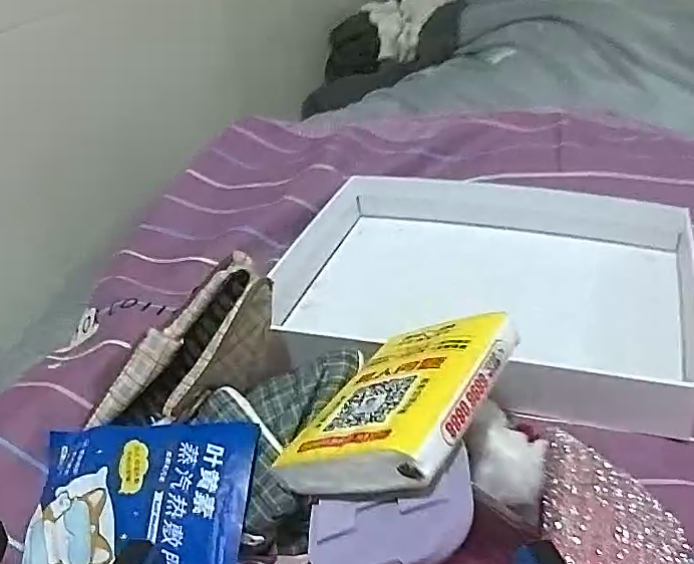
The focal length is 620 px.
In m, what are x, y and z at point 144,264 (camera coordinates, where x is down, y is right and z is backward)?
(-0.017, -0.155, -0.459)

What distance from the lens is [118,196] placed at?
25.98 inches

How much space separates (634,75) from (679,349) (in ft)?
1.86

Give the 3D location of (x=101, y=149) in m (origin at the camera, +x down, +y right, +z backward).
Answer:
(-0.153, -0.265, -0.628)

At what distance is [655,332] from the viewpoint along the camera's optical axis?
354 millimetres

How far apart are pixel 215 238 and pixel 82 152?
0.776 feet

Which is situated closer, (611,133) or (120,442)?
(120,442)

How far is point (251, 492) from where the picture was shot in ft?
0.77

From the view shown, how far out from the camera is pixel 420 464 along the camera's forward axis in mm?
187

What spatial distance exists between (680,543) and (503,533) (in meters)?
0.08

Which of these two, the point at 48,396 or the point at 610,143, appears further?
the point at 610,143

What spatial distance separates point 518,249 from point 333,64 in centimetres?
70.7

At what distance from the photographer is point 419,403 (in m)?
0.21

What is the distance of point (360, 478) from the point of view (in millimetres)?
202

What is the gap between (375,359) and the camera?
27.3 cm

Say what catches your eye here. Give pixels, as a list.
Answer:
- empty white box (486,300)

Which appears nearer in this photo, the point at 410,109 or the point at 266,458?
the point at 266,458

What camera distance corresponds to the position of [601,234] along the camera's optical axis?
1.434 ft
